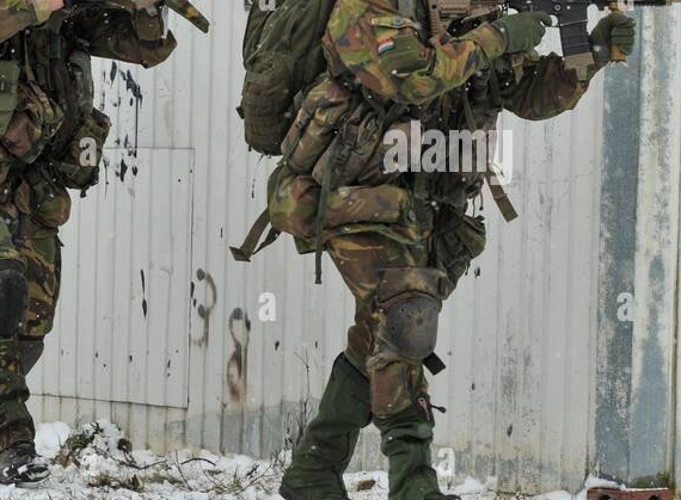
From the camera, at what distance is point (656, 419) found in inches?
471

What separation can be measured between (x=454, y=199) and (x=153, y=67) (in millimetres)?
3619

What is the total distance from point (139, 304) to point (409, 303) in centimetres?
447

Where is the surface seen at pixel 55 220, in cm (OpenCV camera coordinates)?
(-115, -12, 1280)

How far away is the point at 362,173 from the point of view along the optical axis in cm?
1050

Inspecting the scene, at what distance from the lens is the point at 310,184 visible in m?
10.7

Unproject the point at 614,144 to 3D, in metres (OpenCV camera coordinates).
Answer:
(1.05, -0.40, 12.07)

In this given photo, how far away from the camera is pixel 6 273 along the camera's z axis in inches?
466

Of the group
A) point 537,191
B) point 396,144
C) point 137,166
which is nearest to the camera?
point 396,144

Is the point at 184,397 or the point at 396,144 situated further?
the point at 184,397

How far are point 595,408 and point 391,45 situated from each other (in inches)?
99.1

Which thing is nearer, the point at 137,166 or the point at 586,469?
the point at 586,469

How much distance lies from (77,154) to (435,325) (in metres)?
2.84

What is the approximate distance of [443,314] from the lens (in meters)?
12.7

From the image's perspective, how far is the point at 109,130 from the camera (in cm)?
1346

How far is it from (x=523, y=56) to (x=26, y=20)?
203 centimetres

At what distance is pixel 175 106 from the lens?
47.1ft

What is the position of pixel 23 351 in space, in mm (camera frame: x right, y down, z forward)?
(-1272, 407, 12713)

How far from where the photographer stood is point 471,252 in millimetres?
11148

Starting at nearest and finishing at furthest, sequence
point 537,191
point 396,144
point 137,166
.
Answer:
point 396,144
point 537,191
point 137,166

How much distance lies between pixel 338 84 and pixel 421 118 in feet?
1.03

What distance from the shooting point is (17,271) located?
1190 centimetres

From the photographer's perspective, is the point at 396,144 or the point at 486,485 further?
the point at 486,485
